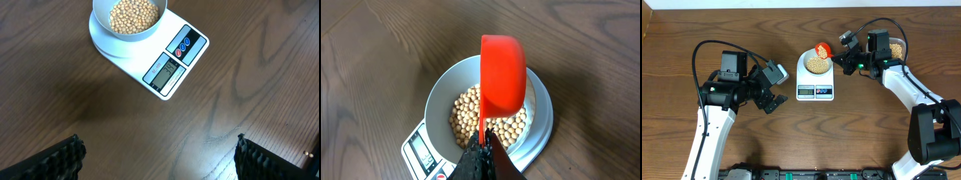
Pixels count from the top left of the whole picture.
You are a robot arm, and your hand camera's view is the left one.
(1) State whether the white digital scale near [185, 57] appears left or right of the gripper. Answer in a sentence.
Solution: Compared with the jaws, the white digital scale near [185, 57] is off to the right.
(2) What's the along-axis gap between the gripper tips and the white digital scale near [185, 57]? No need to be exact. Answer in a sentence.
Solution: Measured along the approach axis, the fingertips are short of the white digital scale near [185, 57] by 24 centimetres.
